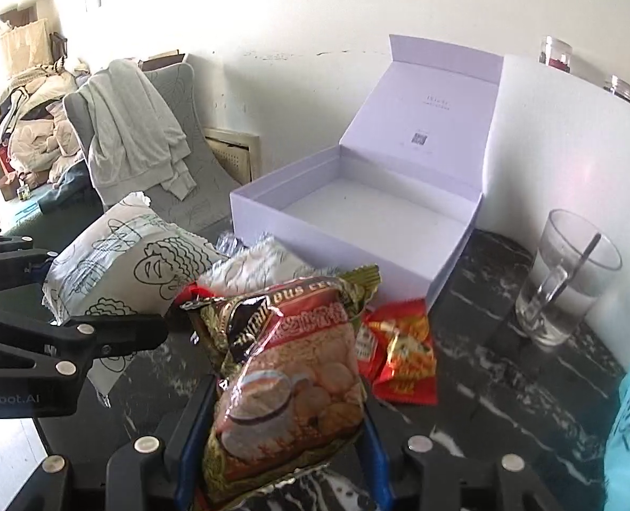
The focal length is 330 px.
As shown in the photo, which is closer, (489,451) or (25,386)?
(25,386)

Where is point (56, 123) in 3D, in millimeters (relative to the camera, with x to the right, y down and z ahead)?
(-1551, -892, 1439)

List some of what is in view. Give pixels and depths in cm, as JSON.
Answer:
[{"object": "spoon", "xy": [562, 278], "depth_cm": 21.0}]

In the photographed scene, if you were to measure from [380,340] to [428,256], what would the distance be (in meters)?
0.153

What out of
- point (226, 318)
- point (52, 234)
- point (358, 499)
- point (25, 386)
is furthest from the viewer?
point (52, 234)

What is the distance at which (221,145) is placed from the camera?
1.090 m

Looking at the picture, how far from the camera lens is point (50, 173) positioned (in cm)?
144.4

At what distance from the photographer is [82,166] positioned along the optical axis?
0.783 m

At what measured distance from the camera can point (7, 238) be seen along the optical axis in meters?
0.129

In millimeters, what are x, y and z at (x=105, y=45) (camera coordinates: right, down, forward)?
(-1137, -1271, 1313)

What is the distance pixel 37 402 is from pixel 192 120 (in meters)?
1.058

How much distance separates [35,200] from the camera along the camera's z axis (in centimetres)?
129.1

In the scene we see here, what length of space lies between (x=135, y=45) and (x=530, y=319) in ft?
5.697

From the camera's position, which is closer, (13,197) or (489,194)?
(489,194)

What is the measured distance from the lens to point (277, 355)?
0.085 meters

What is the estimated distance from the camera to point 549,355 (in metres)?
0.252

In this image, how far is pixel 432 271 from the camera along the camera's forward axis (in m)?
0.336

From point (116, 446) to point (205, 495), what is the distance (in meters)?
0.171
